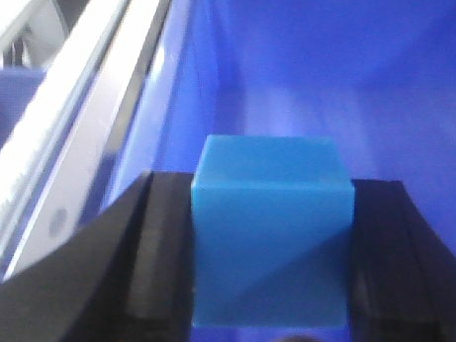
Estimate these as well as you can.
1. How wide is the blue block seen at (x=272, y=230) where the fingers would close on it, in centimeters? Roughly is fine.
3
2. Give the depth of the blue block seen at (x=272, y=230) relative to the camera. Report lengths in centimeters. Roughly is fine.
10
